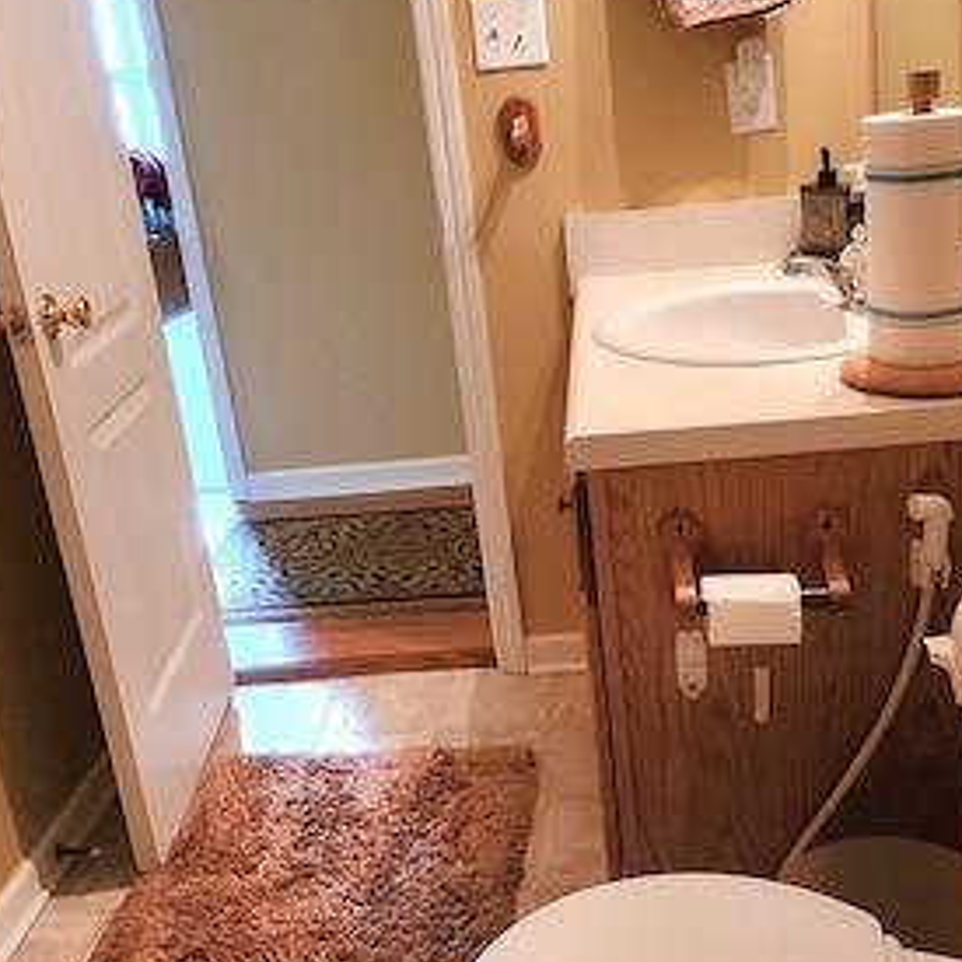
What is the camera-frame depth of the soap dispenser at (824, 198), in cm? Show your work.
Opposite edges: (827, 149), (823, 260)
Real size across the view ≈ 17.9 cm
Size in pixels = √((827 − 823)² + (260 − 149)²) = 111 px
Focal length ≈ 1130 px
Depth = focal length × real size / size in pixels = 1130 × 17.9 / 111 = 182.2 cm
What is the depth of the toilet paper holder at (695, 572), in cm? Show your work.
Opposite edges: (667, 564), (847, 564)
Real size across the view ≈ 20.3 cm
Size in pixels = 847 − 667 = 180 px
Depth = focal length × real size / size in pixels = 1130 × 20.3 / 180 = 127.4 cm
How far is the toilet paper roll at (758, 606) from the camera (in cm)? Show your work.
Opposite edges: (702, 610), (803, 610)
Real size across the view ≈ 10.5 cm
Size in pixels = 803 − 702 = 101 px
Depth = focal length × real size / size in pixels = 1130 × 10.5 / 101 = 117.5 cm
